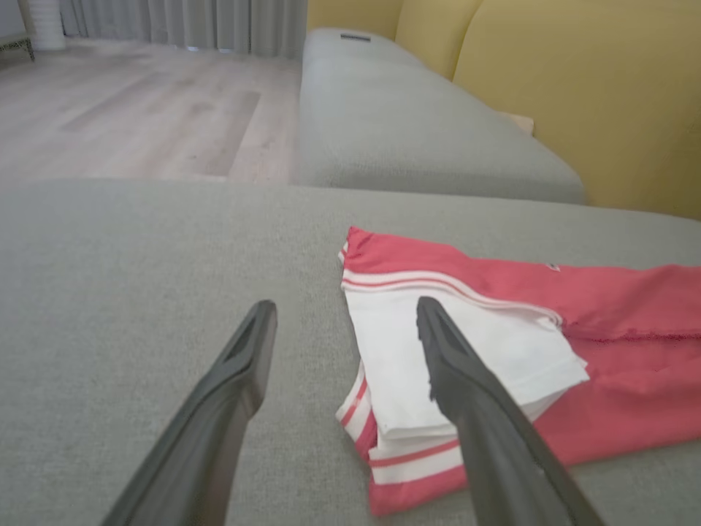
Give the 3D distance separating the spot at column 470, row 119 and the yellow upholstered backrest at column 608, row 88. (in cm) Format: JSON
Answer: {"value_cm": 27.9}
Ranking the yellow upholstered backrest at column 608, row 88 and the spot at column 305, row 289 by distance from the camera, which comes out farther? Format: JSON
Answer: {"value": "yellow upholstered backrest at column 608, row 88"}
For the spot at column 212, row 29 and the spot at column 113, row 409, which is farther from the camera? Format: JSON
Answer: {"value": "spot at column 212, row 29"}
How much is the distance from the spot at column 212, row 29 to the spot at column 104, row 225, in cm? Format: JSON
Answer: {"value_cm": 364.2}
